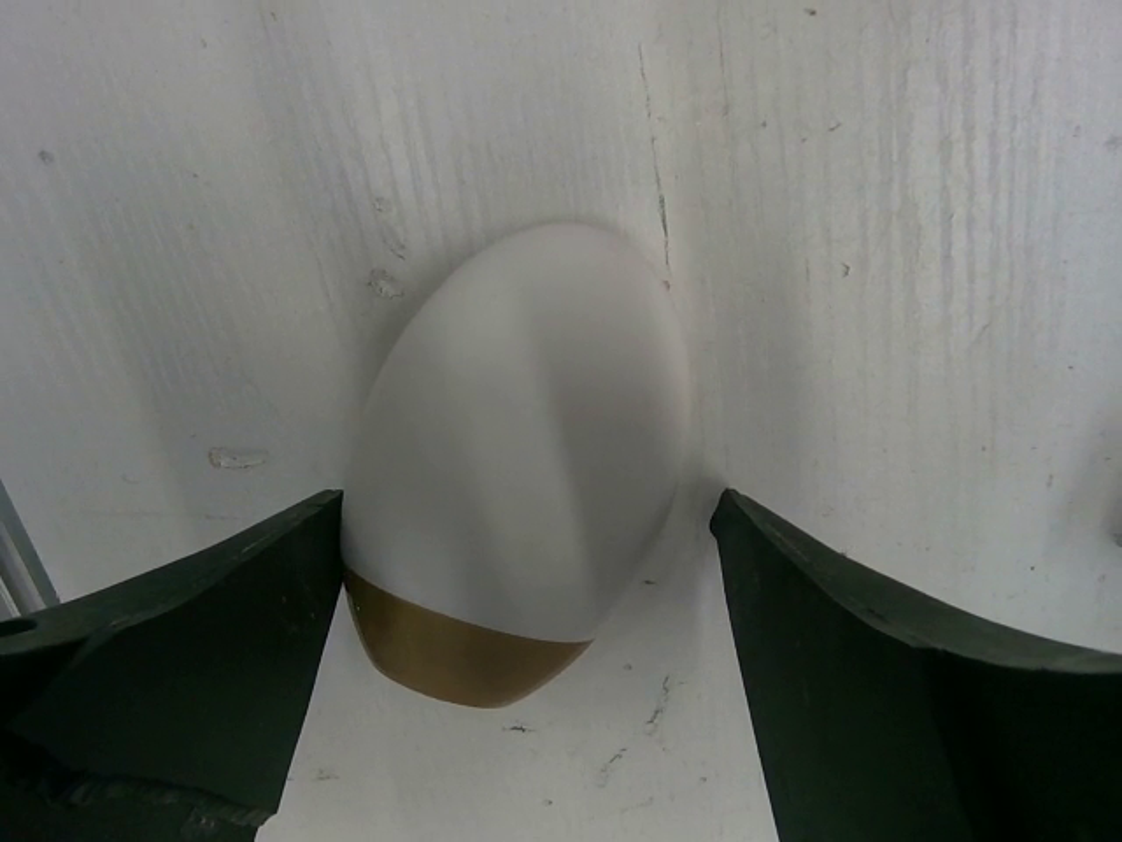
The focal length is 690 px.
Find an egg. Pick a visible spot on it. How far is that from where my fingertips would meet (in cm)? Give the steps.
Where the fingertips would meet: pixel (532, 508), depth: about 14.9 cm
Egg: pixel (519, 455), depth: about 13.0 cm
Forward = object depth - fingertip depth = 13.0 - 14.9 = -1.9 cm
Right of the fingertips: about -0.2 cm
Down from the fingertips: about -1.2 cm
Distance = sqrt(forward^2 + right^2 + down^2) = sqrt((-1.9)^2 + (-0.2)^2 + (-1.2)^2) = 2.3 cm
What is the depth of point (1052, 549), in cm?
15.0
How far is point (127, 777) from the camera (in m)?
0.074
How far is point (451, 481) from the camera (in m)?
0.131
